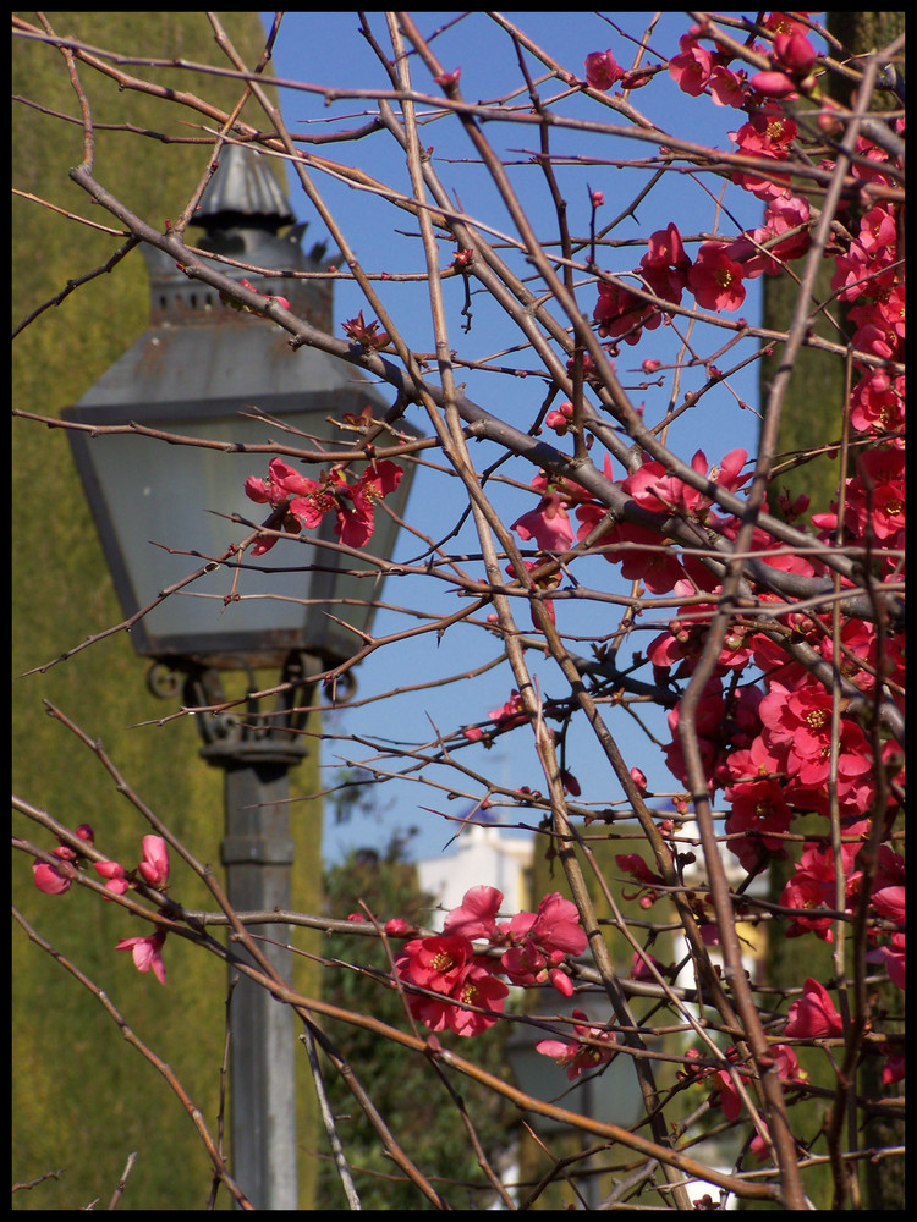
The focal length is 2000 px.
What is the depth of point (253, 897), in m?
2.660
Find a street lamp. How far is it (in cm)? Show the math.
Location: (276, 593)
Edges: (225, 153), (269, 1201)
Span in pixels = sqrt((269 - 225)**2 + (1201 - 153)**2) = 1049 px
Physical span ~ 145.2 cm
Distance from the camera = focal length * physical span / span in pixels = 2000 * 145.2 / 1049 = 276.8 cm
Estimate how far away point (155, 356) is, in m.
2.884
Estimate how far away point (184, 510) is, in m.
2.774
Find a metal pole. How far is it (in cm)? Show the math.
Location: (258, 889)
Edges: (268, 1206), (287, 659)
Span in pixels = sqrt((287 - 268)**2 + (1206 - 659)**2) = 547 px
Physical span ~ 72.7 cm
Distance from the camera = focal length * physical span / span in pixels = 2000 * 72.7 / 547 = 265.8 cm
